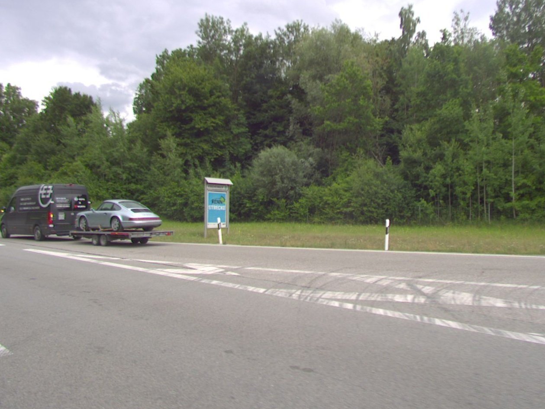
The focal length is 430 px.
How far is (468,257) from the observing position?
1180cm

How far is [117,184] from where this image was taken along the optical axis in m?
45.1

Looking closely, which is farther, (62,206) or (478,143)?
(478,143)

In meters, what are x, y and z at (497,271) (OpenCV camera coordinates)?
(4.96, 1.43, 9.25)

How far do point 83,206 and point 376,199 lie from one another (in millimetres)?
19685

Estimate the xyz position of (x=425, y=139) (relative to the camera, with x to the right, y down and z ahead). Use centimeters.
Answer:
(1162, -479, 3215)

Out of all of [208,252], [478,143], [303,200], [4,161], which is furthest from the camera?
[4,161]

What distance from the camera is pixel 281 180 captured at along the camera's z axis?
119 feet

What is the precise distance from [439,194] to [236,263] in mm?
22099

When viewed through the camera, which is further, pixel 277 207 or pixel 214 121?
pixel 214 121

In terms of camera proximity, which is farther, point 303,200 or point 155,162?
point 155,162

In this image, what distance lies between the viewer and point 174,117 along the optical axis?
4494 cm

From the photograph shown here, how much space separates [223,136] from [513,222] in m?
29.6

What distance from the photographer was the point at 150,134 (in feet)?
154

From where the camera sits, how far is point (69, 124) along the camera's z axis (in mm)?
56478

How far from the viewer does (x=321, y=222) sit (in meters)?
34.3

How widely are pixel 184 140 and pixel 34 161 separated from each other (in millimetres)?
18432

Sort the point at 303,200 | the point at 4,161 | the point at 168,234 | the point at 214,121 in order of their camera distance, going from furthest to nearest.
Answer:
the point at 4,161, the point at 214,121, the point at 303,200, the point at 168,234

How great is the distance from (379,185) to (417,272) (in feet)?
74.9

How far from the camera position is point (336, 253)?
13.5 m

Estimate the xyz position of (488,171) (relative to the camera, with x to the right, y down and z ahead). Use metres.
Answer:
(13.64, -2.00, 26.44)

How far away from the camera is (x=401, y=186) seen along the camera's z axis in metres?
30.8

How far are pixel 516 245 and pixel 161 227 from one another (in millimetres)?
13976
